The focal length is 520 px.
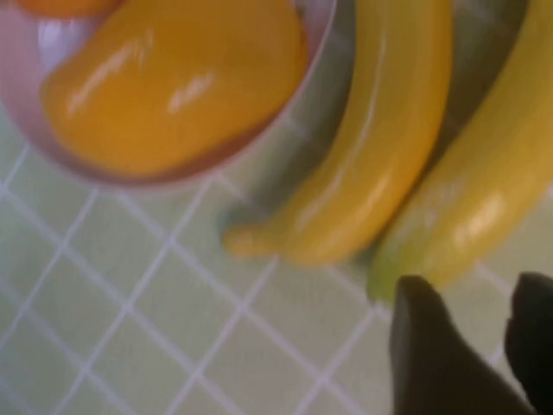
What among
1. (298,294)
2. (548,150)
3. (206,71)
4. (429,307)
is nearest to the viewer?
(429,307)

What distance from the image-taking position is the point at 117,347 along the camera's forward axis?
0.939ft

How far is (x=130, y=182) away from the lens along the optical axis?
0.863 feet

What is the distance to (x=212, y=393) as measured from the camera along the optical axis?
0.885 feet

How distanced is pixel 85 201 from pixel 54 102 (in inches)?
2.88

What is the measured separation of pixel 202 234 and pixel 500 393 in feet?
0.701

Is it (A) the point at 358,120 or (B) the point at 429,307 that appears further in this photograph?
(A) the point at 358,120

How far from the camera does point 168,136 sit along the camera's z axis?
0.777 feet

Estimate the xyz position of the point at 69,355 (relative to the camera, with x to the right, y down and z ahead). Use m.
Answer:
(-0.115, 0.077, 0.296)

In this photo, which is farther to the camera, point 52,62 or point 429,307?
point 52,62

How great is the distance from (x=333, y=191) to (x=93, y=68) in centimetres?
11.5

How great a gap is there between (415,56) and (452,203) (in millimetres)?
60

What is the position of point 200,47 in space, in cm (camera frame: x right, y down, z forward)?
(-3.1, -7.1, 22.0)

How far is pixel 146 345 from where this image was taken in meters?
0.281

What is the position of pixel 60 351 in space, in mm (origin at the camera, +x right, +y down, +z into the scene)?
(-120, 75, 297)

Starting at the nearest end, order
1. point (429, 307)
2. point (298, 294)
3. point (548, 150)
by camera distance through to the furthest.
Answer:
point (429, 307) < point (548, 150) < point (298, 294)

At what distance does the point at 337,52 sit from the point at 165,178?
0.335 ft

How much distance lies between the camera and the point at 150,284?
281 millimetres

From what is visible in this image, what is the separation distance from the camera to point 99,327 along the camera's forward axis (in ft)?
0.951

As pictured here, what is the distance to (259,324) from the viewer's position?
0.263m

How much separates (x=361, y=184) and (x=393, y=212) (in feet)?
0.065

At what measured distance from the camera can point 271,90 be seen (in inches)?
9.11

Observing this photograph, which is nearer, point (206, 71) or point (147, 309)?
point (206, 71)
